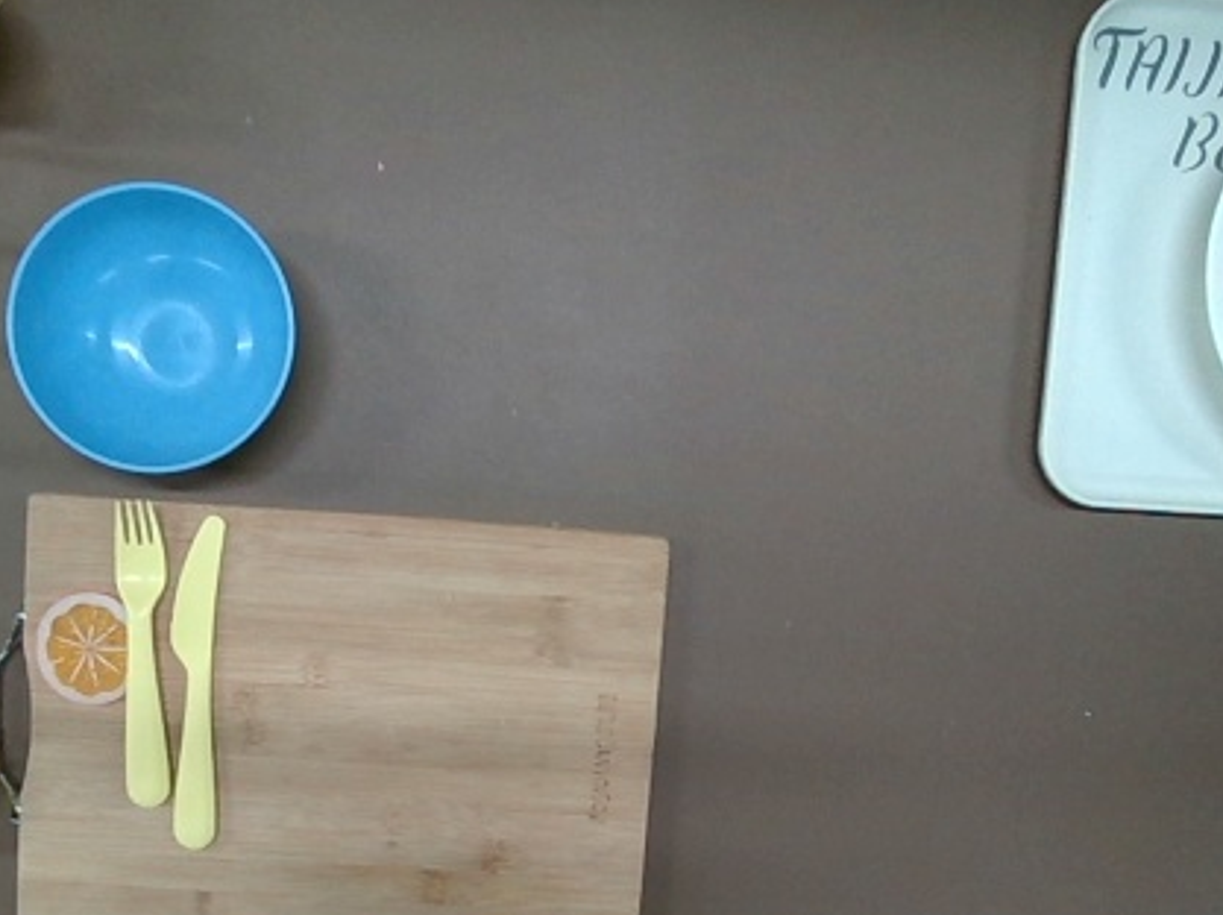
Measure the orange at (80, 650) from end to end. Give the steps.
True size ≈ 5.6 cm
Endpoints: (80, 593), (80, 702)
Apparent size = 702 − 593 = 109 px
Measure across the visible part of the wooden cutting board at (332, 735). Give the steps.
True size ≈ 32.1 cm
Endpoints: (29, 716), (650, 756)
Apparent size = √((650 − 29)² + (756 − 716)²) = 622 px
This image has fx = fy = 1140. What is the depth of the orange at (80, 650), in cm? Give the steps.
Distance from the camera = focal length × true size / apparent size = 1140 × 5.6 / 109 = 58.6 cm
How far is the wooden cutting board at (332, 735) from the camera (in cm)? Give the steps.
Distance from the camera = focal length × true size / apparent size = 1140 × 32.1 / 622 = 58.8 cm
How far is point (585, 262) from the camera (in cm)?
58.4
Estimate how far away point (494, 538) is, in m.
0.584
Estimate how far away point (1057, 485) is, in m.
0.599
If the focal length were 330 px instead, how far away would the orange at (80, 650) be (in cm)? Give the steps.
Distance from the camera = focal length × true size / apparent size = 330 × 5.6 / 109 = 17.0 cm
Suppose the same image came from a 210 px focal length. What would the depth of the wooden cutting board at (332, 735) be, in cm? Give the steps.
Distance from the camera = focal length × true size / apparent size = 210 × 32.1 / 622 = 10.8 cm
